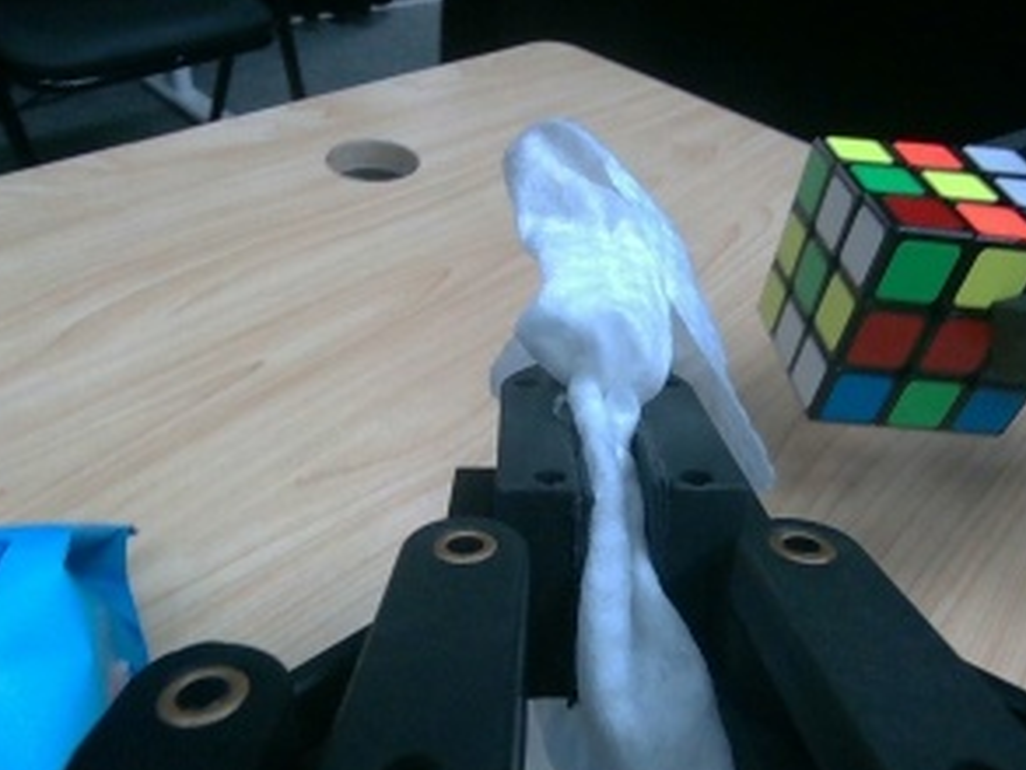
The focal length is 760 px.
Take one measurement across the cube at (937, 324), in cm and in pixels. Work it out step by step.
Physical size ≈ 7.5 cm
Opposite edges: (928, 429), (953, 147)
Apparent size = √((953 - 928)² + (429 - 147)²) = 283 px
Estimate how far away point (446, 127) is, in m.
0.451
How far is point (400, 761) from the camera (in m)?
0.050
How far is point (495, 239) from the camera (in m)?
0.367
